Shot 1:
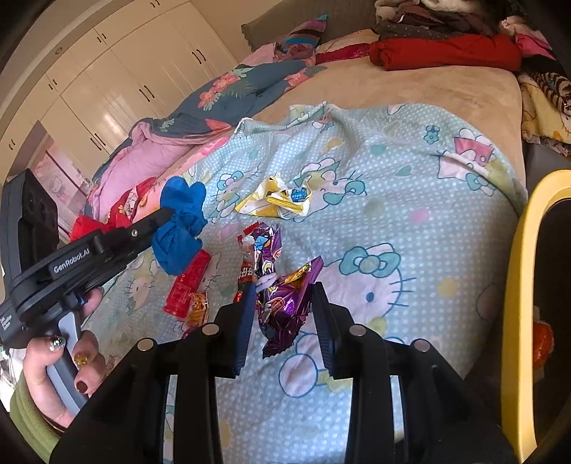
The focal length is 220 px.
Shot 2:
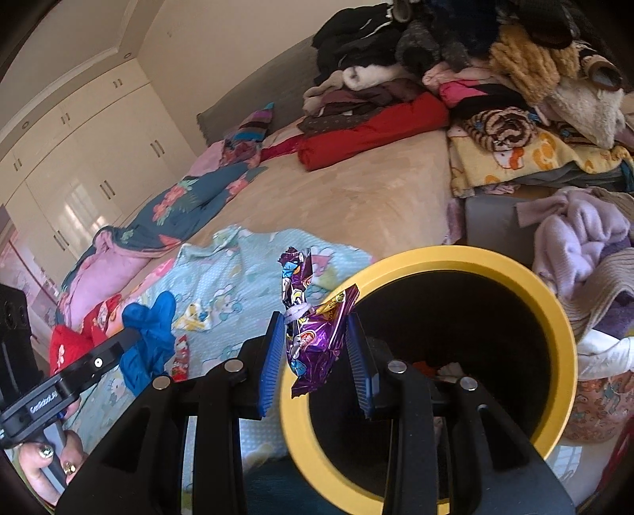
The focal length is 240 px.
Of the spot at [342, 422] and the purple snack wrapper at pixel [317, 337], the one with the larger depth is the spot at [342, 422].
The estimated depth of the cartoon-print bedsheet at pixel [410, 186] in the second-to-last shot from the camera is one hundred eighty-three millimetres.
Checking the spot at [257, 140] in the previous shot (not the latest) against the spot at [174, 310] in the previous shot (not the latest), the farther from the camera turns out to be the spot at [257, 140] in the previous shot (not the latest).
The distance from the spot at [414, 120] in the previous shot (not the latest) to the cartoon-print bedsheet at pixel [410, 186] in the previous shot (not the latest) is one hundred eleven millimetres.
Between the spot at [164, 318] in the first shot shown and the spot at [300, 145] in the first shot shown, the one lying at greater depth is the spot at [300, 145] in the first shot shown.
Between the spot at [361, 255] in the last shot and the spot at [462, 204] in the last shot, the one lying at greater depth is the spot at [462, 204] in the last shot.
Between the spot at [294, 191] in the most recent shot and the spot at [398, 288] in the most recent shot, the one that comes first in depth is the spot at [398, 288] in the most recent shot.
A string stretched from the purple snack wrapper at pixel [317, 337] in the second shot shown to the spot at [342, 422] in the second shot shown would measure one hundred ninety-two millimetres.
